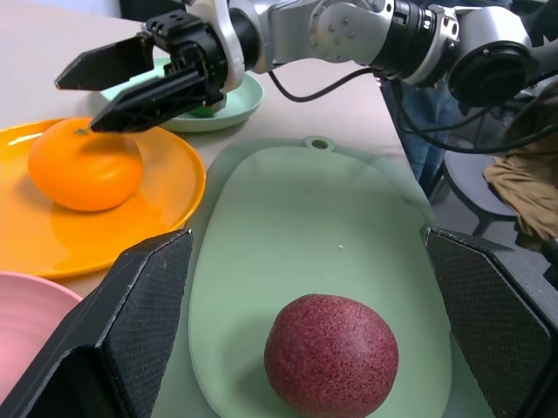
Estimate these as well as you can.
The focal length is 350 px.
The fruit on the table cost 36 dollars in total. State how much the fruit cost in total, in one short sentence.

The fruit cost 36 dollars in total.

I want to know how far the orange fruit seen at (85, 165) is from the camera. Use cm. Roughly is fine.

23

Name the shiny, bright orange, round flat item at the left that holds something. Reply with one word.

Plate

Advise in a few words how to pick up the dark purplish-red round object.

Grip gently around its sides.

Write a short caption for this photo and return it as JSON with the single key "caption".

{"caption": "A robot arm reaches over a table with a dark red fruit on a green board and an orange fruit on a plate"}

